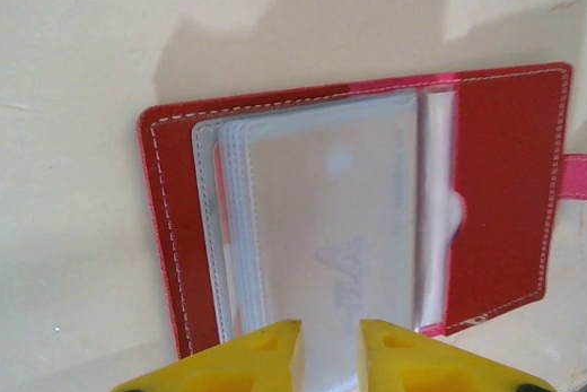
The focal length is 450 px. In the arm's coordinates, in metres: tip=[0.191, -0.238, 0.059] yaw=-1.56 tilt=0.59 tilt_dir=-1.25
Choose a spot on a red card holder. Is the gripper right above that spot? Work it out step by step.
Red card holder: pixel (511, 168)
Going straight down, the gripper lands at: (267, 281)
Offset right in the image ≈ 0.103 m
Offset up in the image ≈ 0.014 m
Image right, in the arm's axes = (cos(yaw), sin(yaw)) = (cos(-1.56), sin(-1.56)) = (0.011, -1.000)
Image up, in the arm's axes = (-sin(yaw), cos(yaw)) = (1.000, 0.011)
Move = offset right * image right + offset up * image up = 0.103 * (0.011, -1.000) + 0.014 * (1.000, 0.011) = (0.015, -0.103) m
Target = tip + move = (0.191, -0.238) + (0.015, -0.103) = (0.206, -0.341) m
Distance to move = sqrt(0.015^2 + (-0.103)^2) = 0.104 m
Lined up (within 0.02 m)? 0.104 >= 0.02, so no
